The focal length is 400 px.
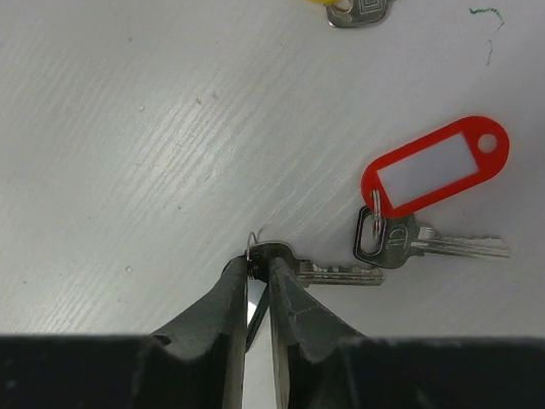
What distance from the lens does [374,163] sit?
137 mm

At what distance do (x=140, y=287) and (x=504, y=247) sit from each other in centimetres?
14.1

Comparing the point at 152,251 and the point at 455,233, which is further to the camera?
the point at 152,251

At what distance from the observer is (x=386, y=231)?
0.140m

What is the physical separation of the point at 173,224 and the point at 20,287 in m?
0.086

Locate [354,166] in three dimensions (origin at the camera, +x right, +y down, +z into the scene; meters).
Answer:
(0.029, -0.013, 0.141)

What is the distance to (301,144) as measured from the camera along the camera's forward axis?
0.143 m

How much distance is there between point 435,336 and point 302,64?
110 mm

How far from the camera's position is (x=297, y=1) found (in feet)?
0.440

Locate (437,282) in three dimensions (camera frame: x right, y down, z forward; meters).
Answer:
(0.060, 0.028, 0.144)

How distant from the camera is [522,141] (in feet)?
0.426

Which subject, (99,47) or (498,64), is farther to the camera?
(99,47)

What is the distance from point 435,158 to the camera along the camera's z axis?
0.133 meters

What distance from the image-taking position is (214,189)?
0.153 m

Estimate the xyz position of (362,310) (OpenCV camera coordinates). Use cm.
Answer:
(3.4, 4.1, 15.1)

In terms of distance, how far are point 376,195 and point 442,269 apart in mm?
36

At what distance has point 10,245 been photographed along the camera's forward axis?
176 mm

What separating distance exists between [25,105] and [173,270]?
0.297 ft

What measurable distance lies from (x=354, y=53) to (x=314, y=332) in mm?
95

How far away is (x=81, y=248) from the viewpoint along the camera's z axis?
6.67 inches

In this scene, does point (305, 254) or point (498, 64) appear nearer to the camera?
point (498, 64)
